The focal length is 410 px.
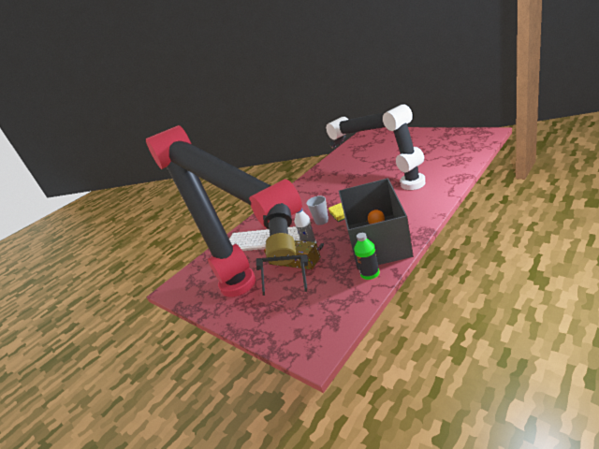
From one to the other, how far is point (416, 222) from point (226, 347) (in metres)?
1.290

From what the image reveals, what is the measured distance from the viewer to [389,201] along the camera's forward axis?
162.0 centimetres

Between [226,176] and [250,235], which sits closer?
[226,176]

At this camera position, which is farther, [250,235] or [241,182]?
[250,235]

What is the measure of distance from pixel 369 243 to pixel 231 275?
1.647 feet

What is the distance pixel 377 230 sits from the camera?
134.0 centimetres

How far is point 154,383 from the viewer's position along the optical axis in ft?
7.110

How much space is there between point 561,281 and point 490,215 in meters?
0.694

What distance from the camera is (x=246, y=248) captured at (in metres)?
1.718

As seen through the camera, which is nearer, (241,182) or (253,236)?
(241,182)

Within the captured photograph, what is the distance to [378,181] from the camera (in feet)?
5.165

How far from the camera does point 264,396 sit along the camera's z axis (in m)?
1.909

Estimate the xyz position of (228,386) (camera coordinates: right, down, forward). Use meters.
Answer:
(-0.348, 0.802, 2.012)

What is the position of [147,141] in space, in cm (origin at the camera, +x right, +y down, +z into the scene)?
(-48.5, -26.4, 130.8)

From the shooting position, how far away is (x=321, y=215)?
1711 millimetres

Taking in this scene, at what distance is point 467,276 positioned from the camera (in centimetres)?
220.1

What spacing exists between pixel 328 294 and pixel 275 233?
0.386 metres
